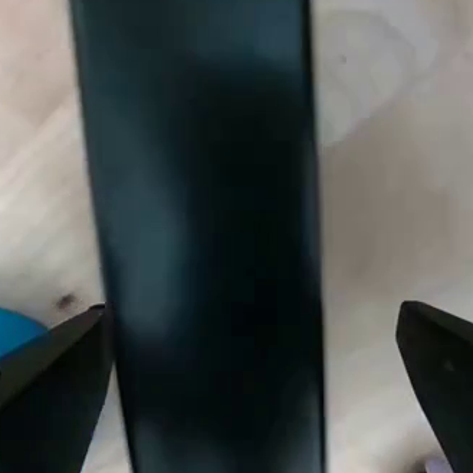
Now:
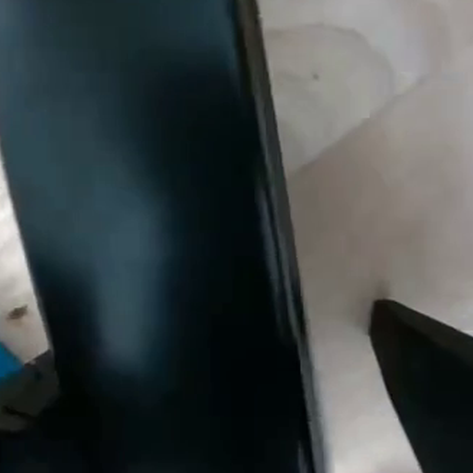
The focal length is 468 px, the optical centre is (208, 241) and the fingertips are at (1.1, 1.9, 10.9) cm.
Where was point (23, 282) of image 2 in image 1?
[74, 270]
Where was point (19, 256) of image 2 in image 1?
[71, 244]
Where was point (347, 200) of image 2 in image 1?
[371, 174]
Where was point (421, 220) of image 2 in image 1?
[440, 195]
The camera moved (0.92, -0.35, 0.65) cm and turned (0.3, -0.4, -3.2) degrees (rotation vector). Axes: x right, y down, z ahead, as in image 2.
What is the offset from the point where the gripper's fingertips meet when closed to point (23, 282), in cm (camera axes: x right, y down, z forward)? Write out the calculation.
Same point in image 1: (74, 270)
Lens distortion: small
Without the rotation = (74, 270) rotated by (-0.3, 0.4, 3.2) degrees = (76, 265)
Disparity in x = 76 - 23 = 53 px
Pixels from centre = 76 - 208 = -132 px
Depth = (focal length × move right - pixels from centre × move ahead) / disparity = (468 × 0.92 - (-132) × 0.65) / 53 = (430.56 - (-85.8)) / 53 = 516.36 / 53 = 9.7 cm
Right of the camera = (x - centre x) × depth / focal length = (23 - 208) × 9.7 / 468 = -3.8 cm
Down from the camera = (y - centre y) × depth / focal length = (282 - 241) × 9.7 / 468 = 0.8 cm
Offset = (right, down, depth) - fingertips = (-3.8, 0.8, 9.7) - (1.1, 1.9, 10.9) = (-4.9, -1.1, -1.2) cm
Between the fingers? maybe
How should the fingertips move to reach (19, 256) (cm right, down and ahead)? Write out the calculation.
Same point in image 1: (71, 244)
Lens distortion: small
Without the rotation = (71, 244) rotated by (-0.3, 0.4, 3.2) degrees = (75, 239)
Disparity in x = 75 - 19 = 56 px
Pixels from centre = 75 - 208 = -133 px
Depth = (focal length × move right - pixels from centre × move ahead) / disparity = (468 × 0.92 - (-133) × 0.65) / 56 = (430.56 - (-86.45)) / 56 = 517.01 / 56 = 9.2 cm
Right of the camera = (x - centre x) × depth / focal length = (19 - 208) × 9.2 / 468 = -3.7 cm
Down from the camera = (y - centre y) × depth / focal length = (256 - 241) × 9.2 / 468 = 0.3 cm
Offset = (right, down, depth) - fingertips = (-3.7, 0.3, 9.2) - (1.1, 1.9, 10.9) = (-4.8, -1.6, -1.7) cm
Between the fingers? no
